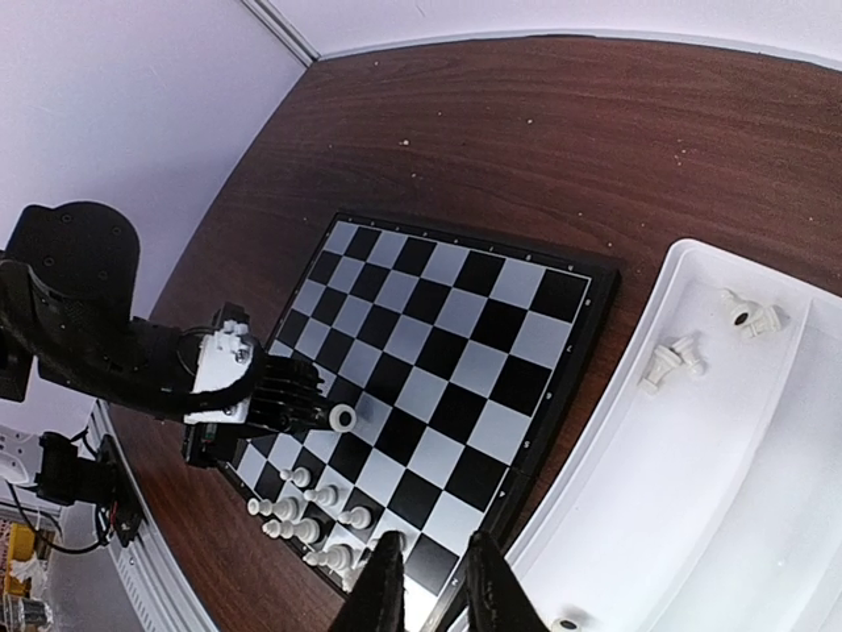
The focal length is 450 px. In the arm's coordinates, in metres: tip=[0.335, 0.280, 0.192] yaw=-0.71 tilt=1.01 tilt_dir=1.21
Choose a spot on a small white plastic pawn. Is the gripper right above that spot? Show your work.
Small white plastic pawn: pixel (665, 358)
Spot straight below the gripper: (583, 533)
Gap right in the picture ≈ 0.063 m
Gap up in the picture ≈ 0.090 m
Picture right, in the arm's axes = (cos(yaw), sin(yaw)) = (cos(-0.71), sin(-0.71)) = (0.758, -0.652)
Picture up, in the arm's axes = (-sin(yaw), cos(yaw)) = (0.652, 0.758)
Move = gap right · picture right + gap up · picture up = 0.063 · (0.758, -0.652) + 0.090 · (0.652, 0.758) = (0.106, 0.027) m
Target = tip + move = (0.335, 0.280) + (0.106, 0.027) = (0.441, 0.307) m
Length of the move = √(0.106² + 0.027²) = 0.109 m
Lined up (within 0.02 m)? 0.109 ≥ 0.02, so no
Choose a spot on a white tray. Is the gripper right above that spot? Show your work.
White tray: pixel (688, 516)
Spot straight below the gripper: (583, 533)
Gap right in the picture ≈ 0.062 m
Gap up in the picture ≈ 0.000 m
Picture right, in the arm's axes = (cos(yaw), sin(yaw)) = (cos(-0.71), sin(-0.71)) = (0.758, -0.652)
Picture up, in the arm's axes = (-sin(yaw), cos(yaw)) = (0.652, 0.758)
Move = gap right · picture right + gap up · picture up = 0.062 · (0.758, -0.652) + 0.000 · (0.652, 0.758) = (0.047, -0.040) m
Target = tip + move = (0.335, 0.280) + (0.047, -0.040) = (0.382, 0.240) m
Length of the move = √(0.047² + (-0.040)²) = 0.062 m
Lined up (within 0.02 m)? 0.062 ≥ 0.02, so no
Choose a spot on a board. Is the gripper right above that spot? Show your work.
Board: pixel (454, 339)
Spot straight below the gripper: (583, 533)
Gap right in the picture ≈ -0.069 m
Gap up in the picture ≈ 0.136 m
Picture right, in the arm's axes = (cos(yaw), sin(yaw)) = (cos(-0.71), sin(-0.71)) = (0.758, -0.652)
Picture up, in the arm's axes = (-sin(yaw), cos(yaw)) = (0.652, 0.758)
Move = gap right · picture right + gap up · picture up = -0.069 · (0.758, -0.652) + 0.136 · (0.652, 0.758) = (0.036, 0.148) m
Target = tip + move = (0.335, 0.280) + (0.036, 0.148) = (0.371, 0.428) m
Length of the move = √(0.036² + 0.148²) = 0.152 m
Lined up (within 0.02 m)? 0.152 ≥ 0.02, so no
